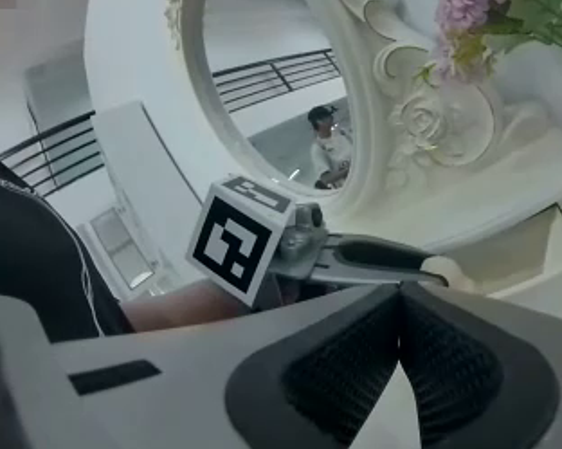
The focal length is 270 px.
**How far away from the viewer does the surface at 181,44 sit?
(a) 965mm (b) 641mm**
b

**Which is closest to the camera between the drawer at 532,249 and the surface at 213,109?
(a) the drawer at 532,249 (b) the surface at 213,109**
a

**I'd like to know which is nearer the camera: the surface at 218,107 or the surface at 307,237.
(a) the surface at 218,107 (b) the surface at 307,237**
b

**does the surface at 375,210 sit closer to the lens than the surface at 190,217 does
(a) Yes (b) No**
a

